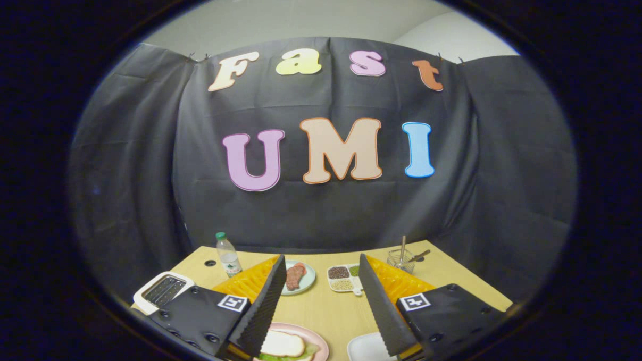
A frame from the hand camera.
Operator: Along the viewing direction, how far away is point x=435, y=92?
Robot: 757 millimeters.
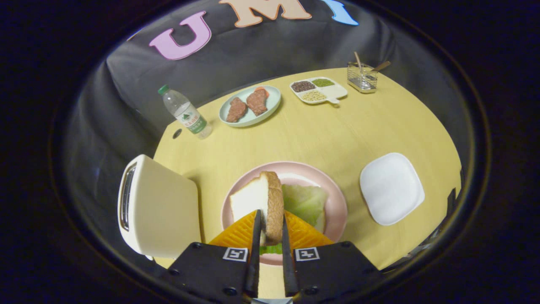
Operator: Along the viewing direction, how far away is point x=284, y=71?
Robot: 578 millimeters.
